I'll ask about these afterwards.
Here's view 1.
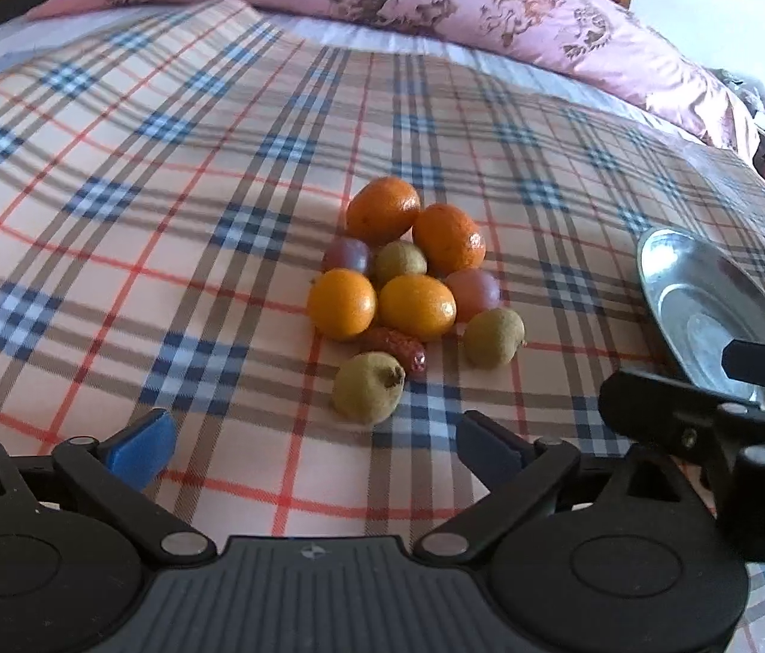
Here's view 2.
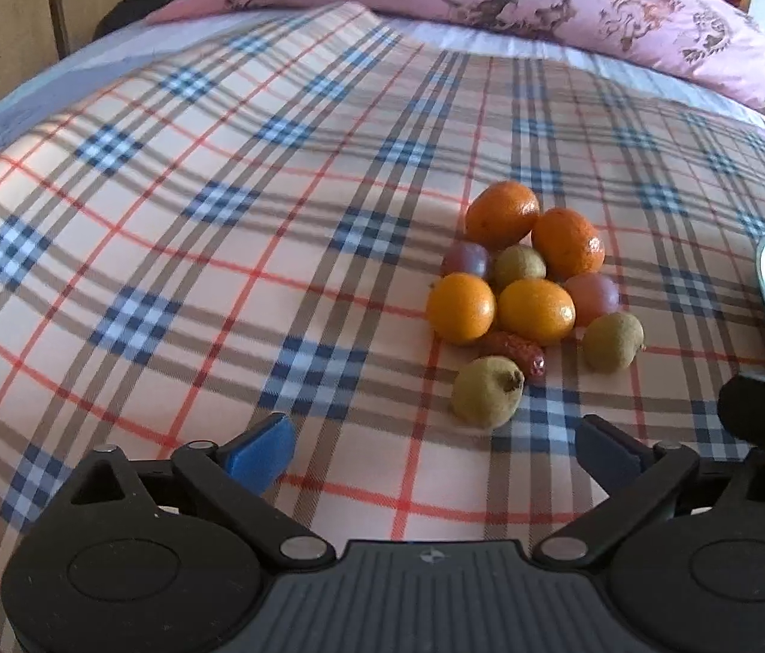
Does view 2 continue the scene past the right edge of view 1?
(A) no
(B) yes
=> (A)
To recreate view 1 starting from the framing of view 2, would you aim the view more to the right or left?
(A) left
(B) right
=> (B)
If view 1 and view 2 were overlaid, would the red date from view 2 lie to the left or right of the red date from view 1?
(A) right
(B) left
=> (A)
